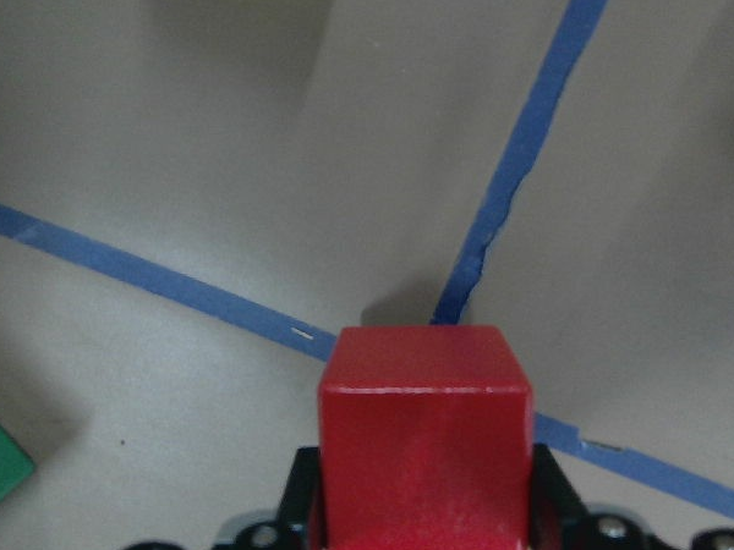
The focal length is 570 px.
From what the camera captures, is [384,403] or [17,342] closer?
[384,403]

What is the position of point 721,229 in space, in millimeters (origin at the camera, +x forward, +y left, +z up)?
(168, -106, 14)

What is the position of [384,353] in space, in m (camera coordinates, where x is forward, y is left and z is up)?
(0.154, -0.005, -0.021)

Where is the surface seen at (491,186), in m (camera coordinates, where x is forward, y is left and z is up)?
(0.172, -0.038, 0.027)

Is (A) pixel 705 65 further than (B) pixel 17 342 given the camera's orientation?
No

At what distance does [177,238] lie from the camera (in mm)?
186

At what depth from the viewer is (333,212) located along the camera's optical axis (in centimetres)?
17.9

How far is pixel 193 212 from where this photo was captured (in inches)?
7.21

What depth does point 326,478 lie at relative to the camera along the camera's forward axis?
13.7 cm

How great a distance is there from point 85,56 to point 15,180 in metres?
0.047

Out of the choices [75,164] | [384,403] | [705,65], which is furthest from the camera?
[75,164]

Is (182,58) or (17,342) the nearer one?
(182,58)

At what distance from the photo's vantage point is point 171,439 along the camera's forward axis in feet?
0.658

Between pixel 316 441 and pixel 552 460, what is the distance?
0.275 ft

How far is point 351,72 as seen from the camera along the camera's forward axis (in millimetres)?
170

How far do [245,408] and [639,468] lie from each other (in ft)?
0.436

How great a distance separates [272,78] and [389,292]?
75 mm

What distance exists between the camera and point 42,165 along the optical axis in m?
0.185

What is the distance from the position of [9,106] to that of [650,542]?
0.693 feet

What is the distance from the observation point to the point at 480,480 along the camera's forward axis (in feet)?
0.448

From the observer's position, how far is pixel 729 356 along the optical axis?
6.92 inches

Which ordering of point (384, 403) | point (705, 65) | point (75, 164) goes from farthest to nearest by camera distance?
point (75, 164) → point (705, 65) → point (384, 403)

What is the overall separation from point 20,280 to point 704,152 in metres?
0.221
